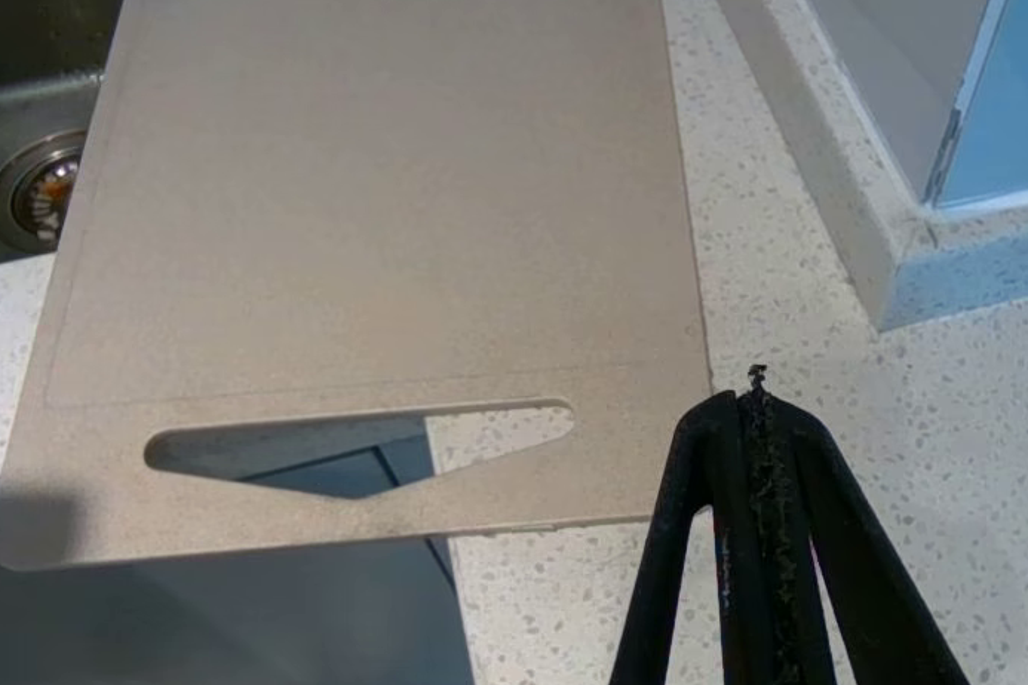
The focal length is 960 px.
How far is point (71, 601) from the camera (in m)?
0.419
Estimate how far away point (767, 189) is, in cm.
37.6
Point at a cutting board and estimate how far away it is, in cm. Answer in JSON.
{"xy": [380, 237], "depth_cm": 37.1}
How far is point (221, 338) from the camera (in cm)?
35.4
